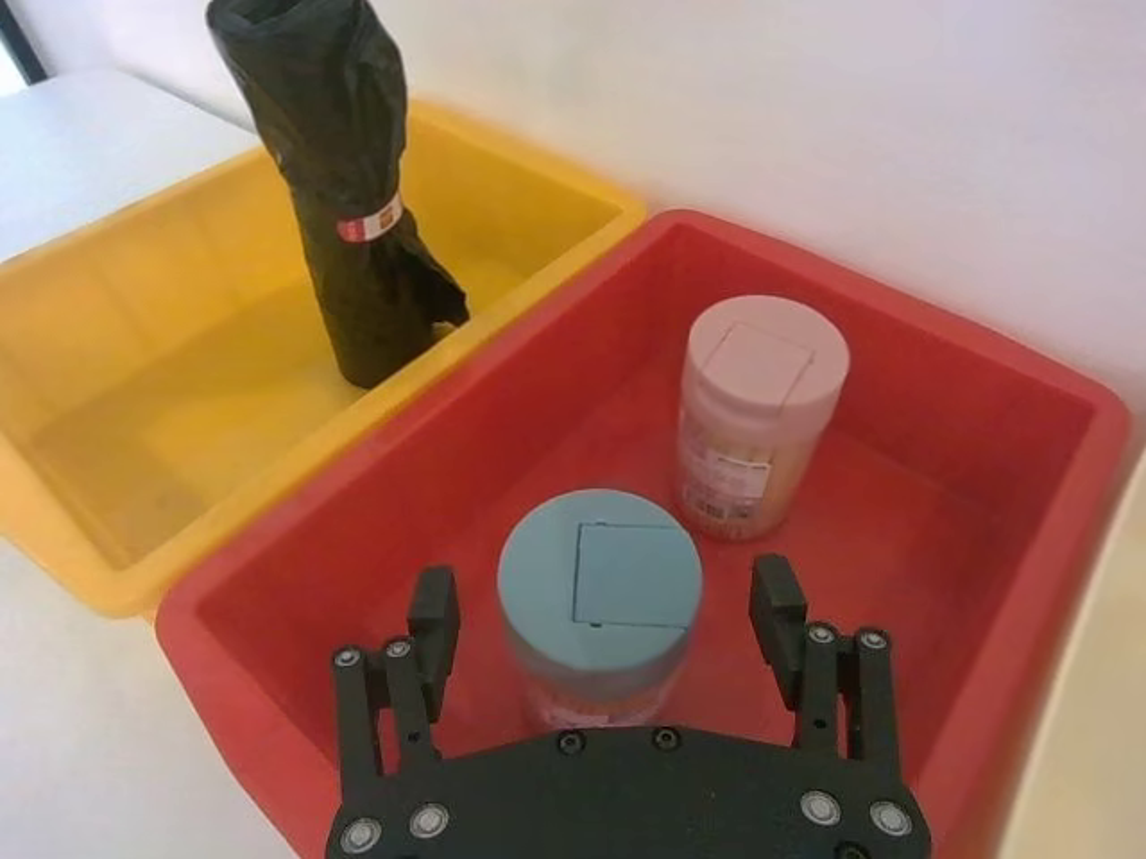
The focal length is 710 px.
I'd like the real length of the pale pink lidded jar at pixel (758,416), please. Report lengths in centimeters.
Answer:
~8.7 centimeters
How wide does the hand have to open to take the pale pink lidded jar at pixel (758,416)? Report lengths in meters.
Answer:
~0.046 meters
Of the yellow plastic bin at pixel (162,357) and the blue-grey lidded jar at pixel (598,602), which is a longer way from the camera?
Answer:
The yellow plastic bin
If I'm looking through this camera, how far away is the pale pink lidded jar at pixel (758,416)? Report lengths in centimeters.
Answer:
~20.9 centimeters
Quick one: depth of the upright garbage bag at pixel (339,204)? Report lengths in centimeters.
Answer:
~24.3 centimeters
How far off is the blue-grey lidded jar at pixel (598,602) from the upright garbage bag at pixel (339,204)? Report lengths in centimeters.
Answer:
~16.7 centimeters
